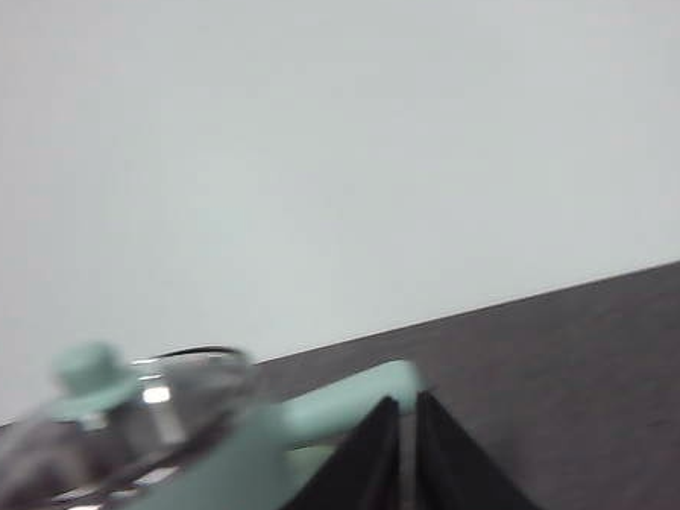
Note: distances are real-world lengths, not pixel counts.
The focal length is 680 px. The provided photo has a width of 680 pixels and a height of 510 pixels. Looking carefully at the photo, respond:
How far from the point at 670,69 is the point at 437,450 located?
0.667m

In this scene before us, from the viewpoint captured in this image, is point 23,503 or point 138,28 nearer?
point 23,503

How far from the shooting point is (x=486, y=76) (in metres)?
0.689

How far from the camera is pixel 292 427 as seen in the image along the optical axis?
1.261ft

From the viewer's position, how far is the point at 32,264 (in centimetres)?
86.0

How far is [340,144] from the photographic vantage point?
0.745 meters

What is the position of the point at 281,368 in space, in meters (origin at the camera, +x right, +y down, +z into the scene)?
(-0.067, 0.131, 0.801)

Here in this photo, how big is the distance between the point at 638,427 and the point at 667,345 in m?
0.124

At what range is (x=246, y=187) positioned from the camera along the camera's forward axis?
2.560ft

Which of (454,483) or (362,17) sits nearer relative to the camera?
(454,483)

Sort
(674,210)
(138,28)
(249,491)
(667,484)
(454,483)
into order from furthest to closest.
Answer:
(138,28) → (674,210) → (667,484) → (249,491) → (454,483)

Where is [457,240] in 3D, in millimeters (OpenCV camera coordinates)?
(130, -16, 748)

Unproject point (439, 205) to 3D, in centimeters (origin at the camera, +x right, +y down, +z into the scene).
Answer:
(10.9, -5.4, 74.1)

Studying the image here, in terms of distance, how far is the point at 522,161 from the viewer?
0.706 metres

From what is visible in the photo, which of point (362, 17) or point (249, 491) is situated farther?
point (362, 17)

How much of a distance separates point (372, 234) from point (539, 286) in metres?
0.195

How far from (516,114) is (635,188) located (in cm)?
14.6

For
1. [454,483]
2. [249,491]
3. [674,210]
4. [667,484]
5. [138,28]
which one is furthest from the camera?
[138,28]

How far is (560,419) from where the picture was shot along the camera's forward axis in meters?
0.509

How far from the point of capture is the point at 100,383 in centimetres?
36.3

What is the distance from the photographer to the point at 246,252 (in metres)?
0.804

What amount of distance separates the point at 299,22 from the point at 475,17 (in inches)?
7.08

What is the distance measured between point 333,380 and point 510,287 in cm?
22.1
